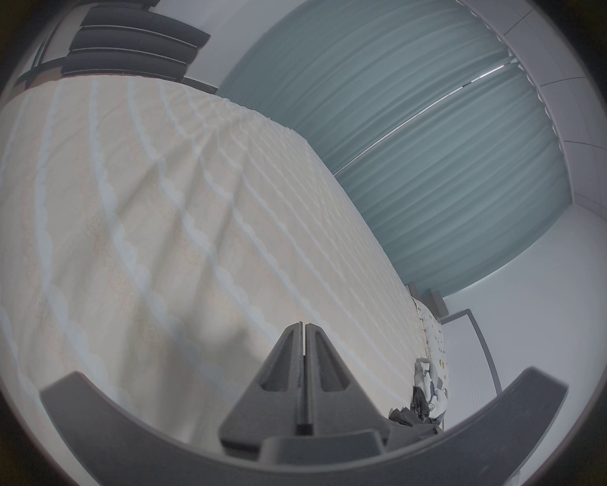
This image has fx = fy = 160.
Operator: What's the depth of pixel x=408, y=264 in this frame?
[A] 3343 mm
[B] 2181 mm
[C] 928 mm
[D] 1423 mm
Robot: D
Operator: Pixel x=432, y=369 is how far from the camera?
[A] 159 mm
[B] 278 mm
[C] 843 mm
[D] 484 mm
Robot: D
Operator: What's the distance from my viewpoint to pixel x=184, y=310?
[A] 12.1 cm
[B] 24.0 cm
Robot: A
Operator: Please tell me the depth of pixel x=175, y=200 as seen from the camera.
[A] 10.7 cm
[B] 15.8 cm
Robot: B
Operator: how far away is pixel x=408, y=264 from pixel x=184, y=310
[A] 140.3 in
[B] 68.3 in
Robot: B
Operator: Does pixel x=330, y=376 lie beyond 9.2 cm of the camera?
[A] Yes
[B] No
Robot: B
